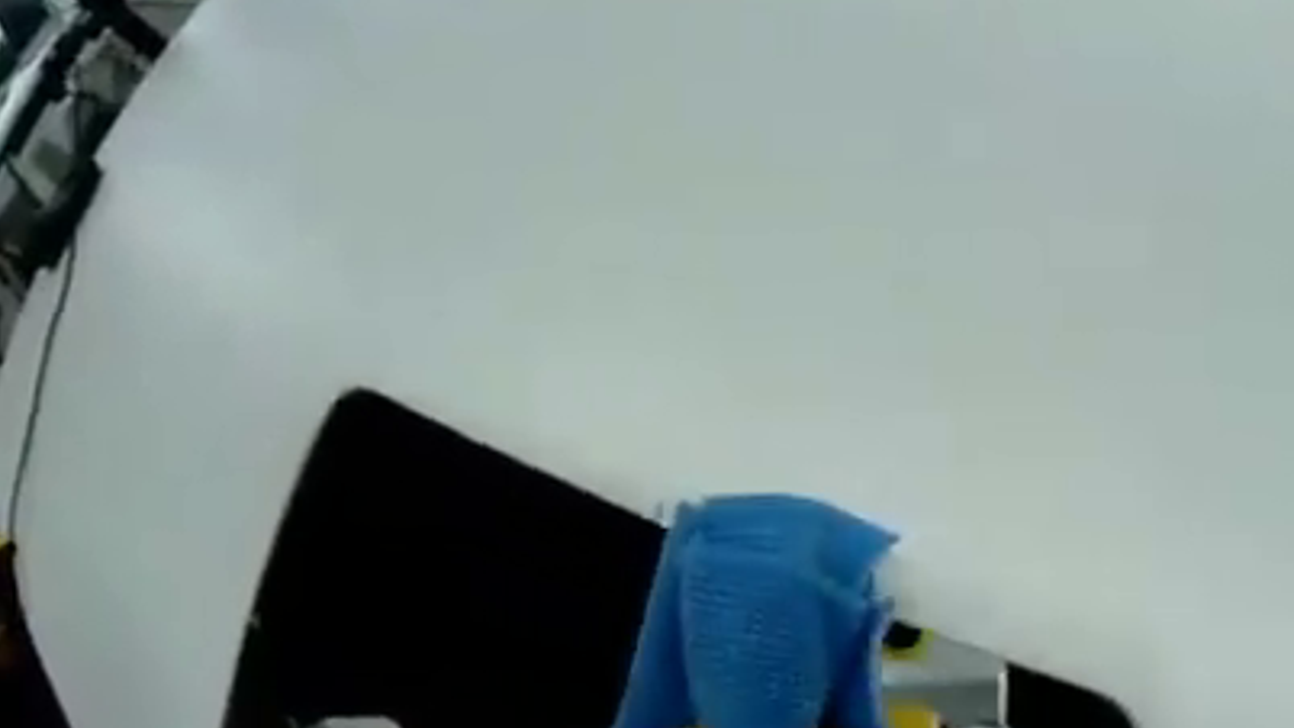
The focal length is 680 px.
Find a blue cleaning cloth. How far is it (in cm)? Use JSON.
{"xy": [764, 610], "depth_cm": 10.4}
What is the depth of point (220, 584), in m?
0.18
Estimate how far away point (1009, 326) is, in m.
0.15
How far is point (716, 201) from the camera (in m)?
0.17
